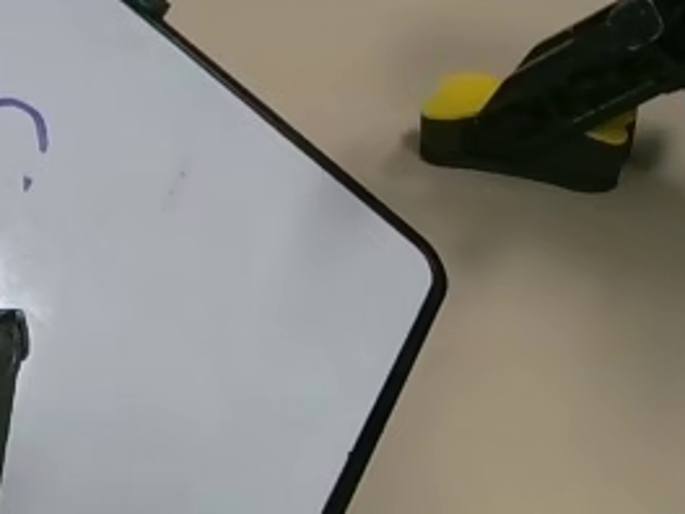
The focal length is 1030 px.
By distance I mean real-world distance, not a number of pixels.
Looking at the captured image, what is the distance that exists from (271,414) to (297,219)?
54mm

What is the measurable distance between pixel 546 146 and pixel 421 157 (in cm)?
4.9

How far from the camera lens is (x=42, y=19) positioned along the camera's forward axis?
23.7 cm

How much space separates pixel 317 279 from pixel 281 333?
2.0cm

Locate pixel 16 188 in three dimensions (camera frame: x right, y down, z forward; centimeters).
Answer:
(-6.7, -1.4, 20.6)

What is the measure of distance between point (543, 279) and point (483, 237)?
0.03m

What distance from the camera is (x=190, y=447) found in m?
0.19

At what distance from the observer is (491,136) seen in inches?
14.52

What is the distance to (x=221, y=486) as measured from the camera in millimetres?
190

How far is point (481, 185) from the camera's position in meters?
0.38

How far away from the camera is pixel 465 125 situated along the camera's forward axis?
374 millimetres

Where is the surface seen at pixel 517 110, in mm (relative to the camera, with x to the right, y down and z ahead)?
(59, -50, 354)

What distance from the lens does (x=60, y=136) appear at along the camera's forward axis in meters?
0.22

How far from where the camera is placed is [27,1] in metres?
0.24

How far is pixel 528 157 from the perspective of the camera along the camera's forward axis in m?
0.37

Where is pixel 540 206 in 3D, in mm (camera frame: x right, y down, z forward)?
(69, -18, 363)
